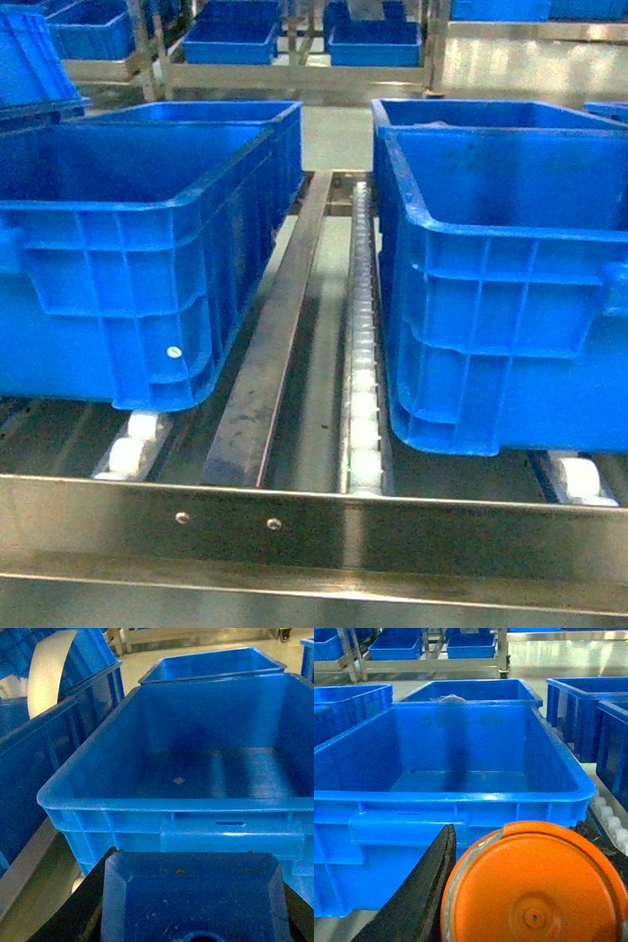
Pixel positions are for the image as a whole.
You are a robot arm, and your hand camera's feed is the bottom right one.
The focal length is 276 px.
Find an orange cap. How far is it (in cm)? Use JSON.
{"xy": [537, 888], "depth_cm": 6.4}
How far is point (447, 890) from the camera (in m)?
0.07
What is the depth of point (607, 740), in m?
0.58
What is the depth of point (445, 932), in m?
0.06
